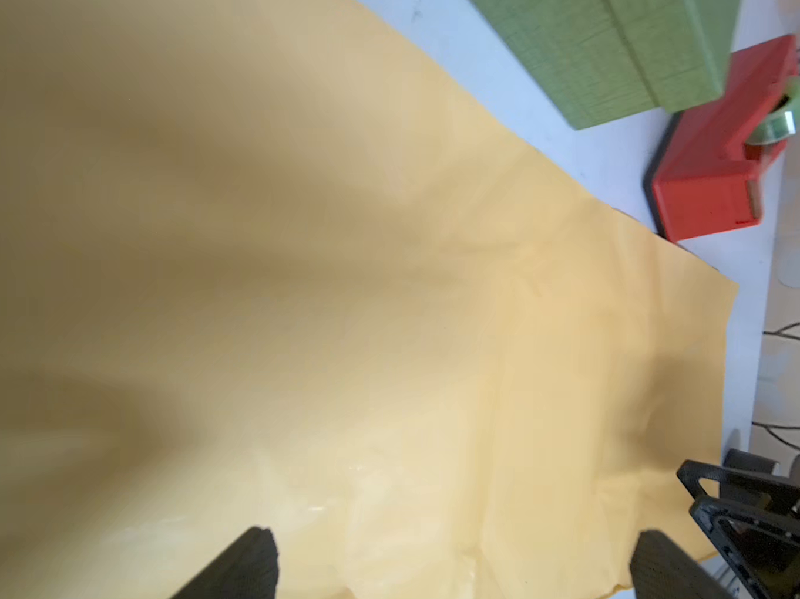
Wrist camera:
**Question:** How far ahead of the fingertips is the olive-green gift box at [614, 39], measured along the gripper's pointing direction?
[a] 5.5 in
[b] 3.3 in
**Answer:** a

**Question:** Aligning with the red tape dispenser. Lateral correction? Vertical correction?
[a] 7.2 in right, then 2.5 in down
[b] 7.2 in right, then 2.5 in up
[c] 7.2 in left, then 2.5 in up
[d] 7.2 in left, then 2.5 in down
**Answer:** b

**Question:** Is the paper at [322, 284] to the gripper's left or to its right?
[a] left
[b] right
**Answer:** a

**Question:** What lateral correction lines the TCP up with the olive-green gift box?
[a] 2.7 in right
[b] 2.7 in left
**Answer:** a

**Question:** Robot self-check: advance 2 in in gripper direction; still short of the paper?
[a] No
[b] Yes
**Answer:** b

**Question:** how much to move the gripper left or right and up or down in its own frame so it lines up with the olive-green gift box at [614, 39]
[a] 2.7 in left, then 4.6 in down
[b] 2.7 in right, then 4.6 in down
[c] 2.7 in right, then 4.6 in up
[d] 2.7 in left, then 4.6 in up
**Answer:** c

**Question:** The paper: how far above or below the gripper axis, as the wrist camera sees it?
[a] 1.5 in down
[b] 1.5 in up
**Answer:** b

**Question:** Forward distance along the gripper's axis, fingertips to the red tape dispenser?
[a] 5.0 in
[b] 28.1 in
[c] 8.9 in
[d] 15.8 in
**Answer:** c

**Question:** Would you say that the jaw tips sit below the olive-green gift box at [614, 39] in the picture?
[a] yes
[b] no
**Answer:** a

